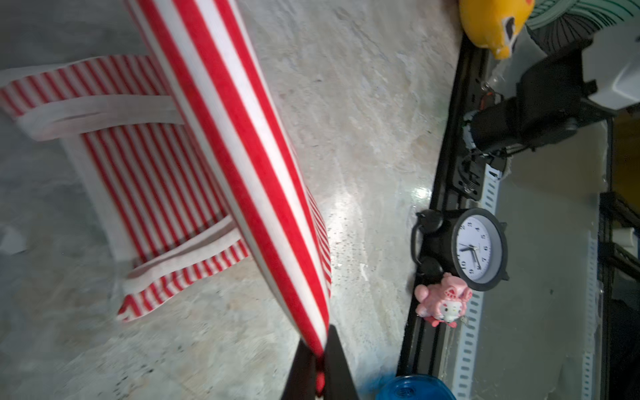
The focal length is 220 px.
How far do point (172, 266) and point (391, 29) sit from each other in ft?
1.327

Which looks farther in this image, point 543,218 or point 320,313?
point 543,218

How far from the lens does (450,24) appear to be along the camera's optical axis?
0.386m

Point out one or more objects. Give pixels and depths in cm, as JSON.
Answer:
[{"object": "alarm clock", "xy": [479, 252], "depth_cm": 31.6}]

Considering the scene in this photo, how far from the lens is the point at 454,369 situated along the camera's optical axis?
0.319 metres

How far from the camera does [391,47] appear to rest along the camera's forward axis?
1.090 feet

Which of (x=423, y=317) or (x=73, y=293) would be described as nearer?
(x=73, y=293)

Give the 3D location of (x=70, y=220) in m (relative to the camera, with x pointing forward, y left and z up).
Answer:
(0.185, 0.203, -0.012)

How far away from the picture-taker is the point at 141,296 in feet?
0.634

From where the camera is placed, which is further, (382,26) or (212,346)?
(382,26)

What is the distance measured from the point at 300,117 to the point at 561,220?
566mm

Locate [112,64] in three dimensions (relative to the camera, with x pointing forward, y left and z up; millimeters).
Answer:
(192, 174, 112)

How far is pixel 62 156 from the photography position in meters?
0.186

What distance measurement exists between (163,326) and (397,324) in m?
0.264

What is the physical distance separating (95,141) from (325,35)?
0.889 ft

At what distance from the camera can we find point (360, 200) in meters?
0.289

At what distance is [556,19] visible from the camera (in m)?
0.474

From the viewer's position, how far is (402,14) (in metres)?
0.346
